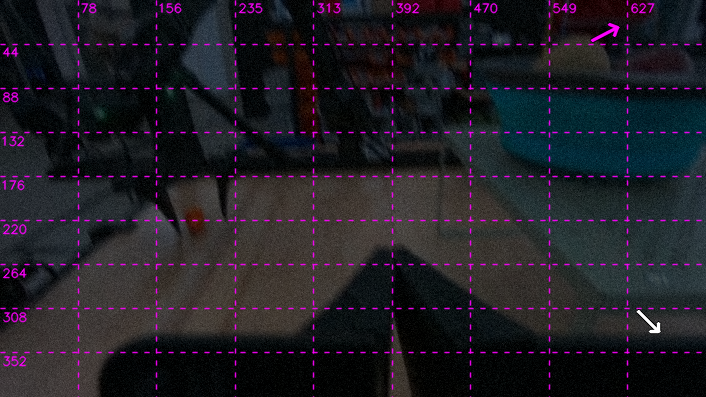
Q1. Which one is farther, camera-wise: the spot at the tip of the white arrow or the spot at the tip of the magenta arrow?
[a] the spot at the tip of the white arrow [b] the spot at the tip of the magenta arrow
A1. b

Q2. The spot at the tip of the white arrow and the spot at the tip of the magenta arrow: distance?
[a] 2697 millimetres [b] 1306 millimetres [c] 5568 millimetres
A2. c

